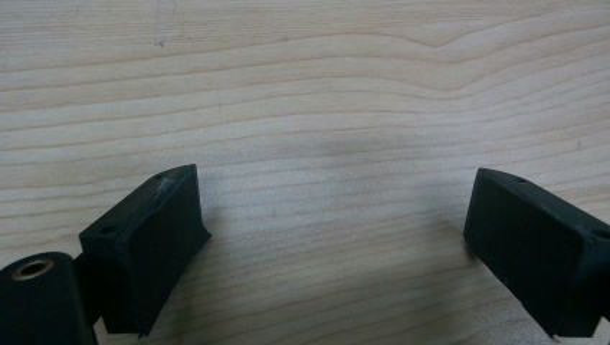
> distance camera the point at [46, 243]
3.9 in
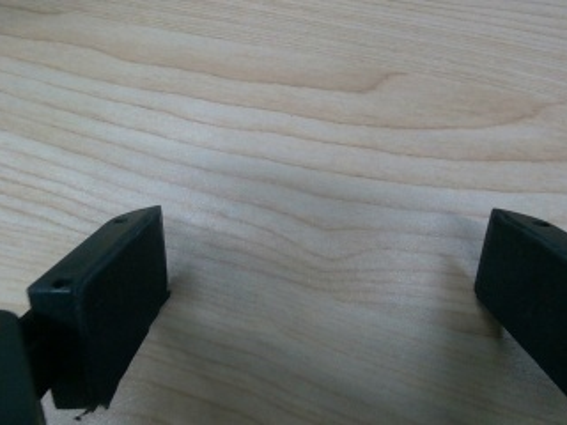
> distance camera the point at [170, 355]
3.7 in
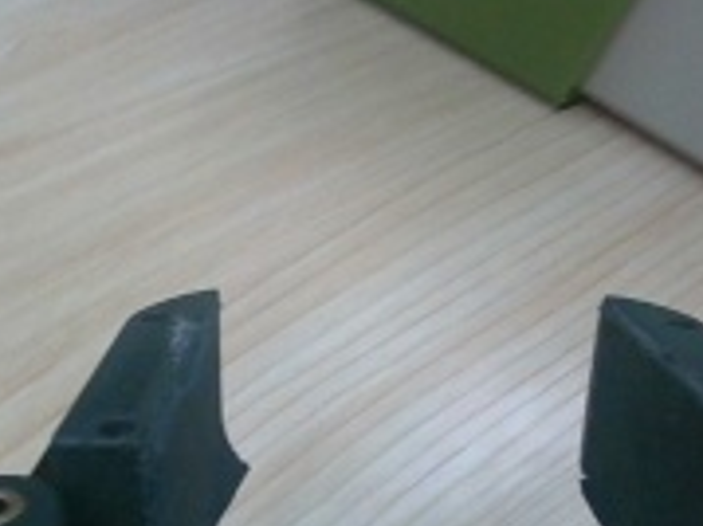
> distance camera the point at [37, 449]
6.9 in
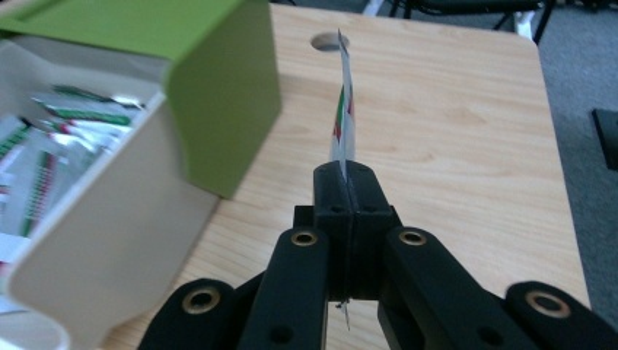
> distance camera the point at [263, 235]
9.5 in
